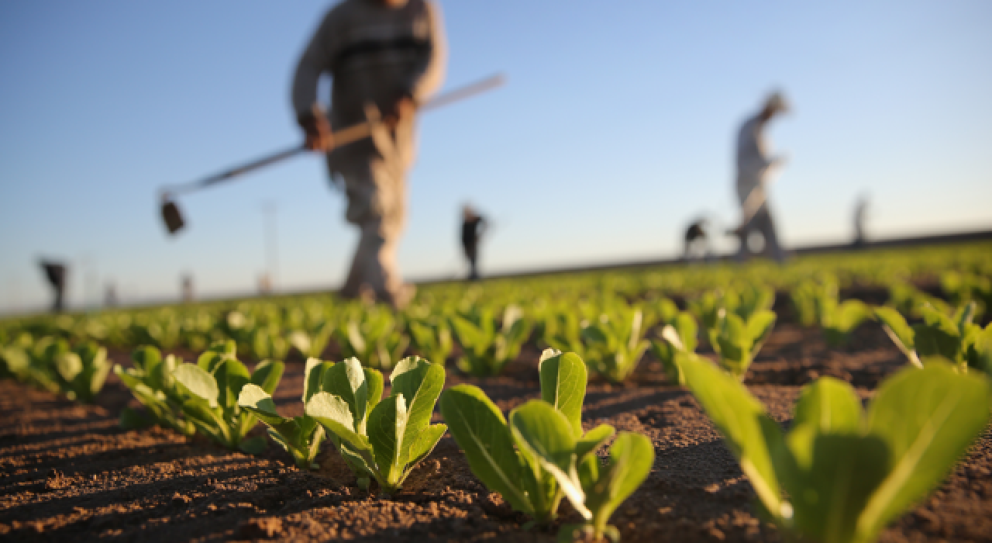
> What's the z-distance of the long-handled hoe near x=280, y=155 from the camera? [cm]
Depth: 254.8 centimetres.
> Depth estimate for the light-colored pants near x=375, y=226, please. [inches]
118.1 inches, roughly.
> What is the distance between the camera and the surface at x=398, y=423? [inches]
Maybe 29.3 inches.
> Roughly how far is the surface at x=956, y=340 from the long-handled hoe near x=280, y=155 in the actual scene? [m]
Best guess: 2.371 metres.
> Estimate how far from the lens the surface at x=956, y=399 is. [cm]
54.8 centimetres from the camera.
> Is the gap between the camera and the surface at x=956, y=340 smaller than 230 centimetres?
Yes.
